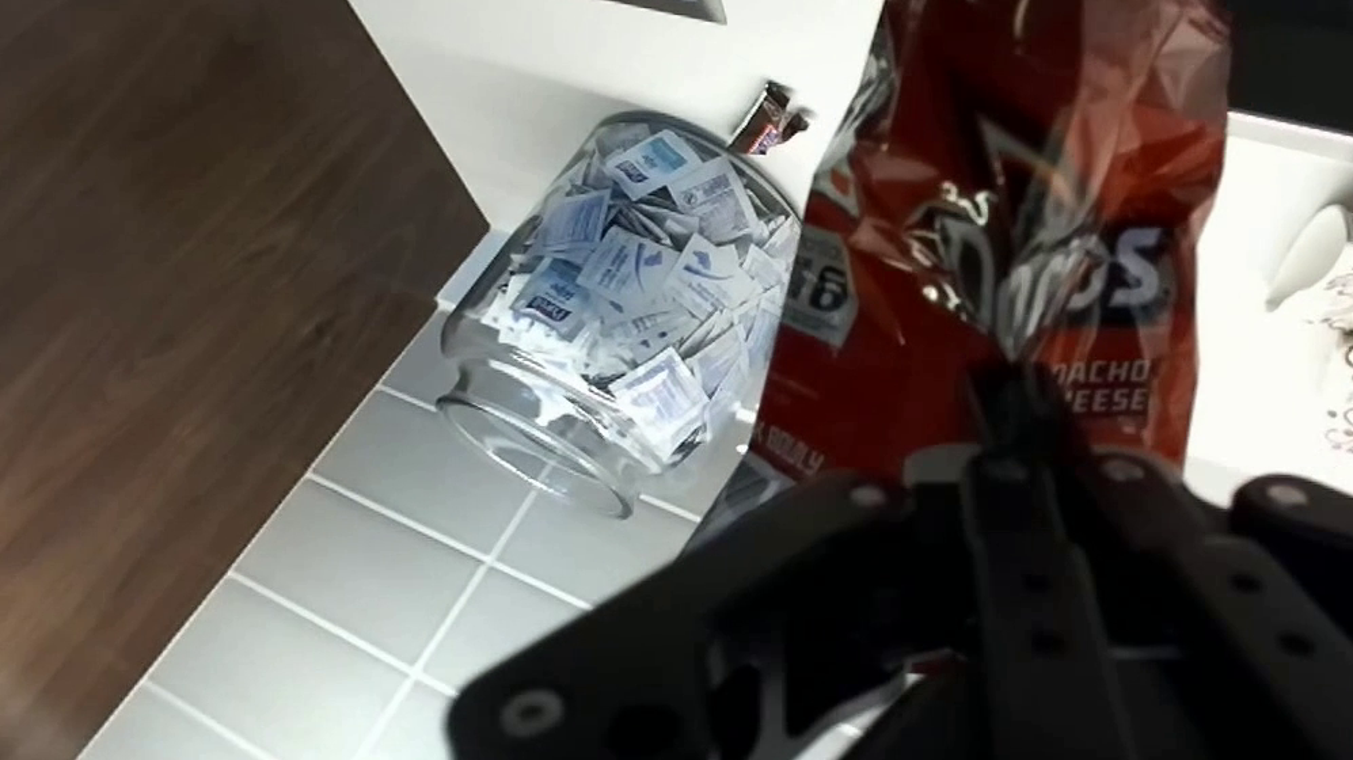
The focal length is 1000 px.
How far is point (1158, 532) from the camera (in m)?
0.109
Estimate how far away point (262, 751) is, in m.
0.829
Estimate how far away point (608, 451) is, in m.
0.707
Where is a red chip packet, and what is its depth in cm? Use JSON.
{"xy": [1015, 181], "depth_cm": 15.3}
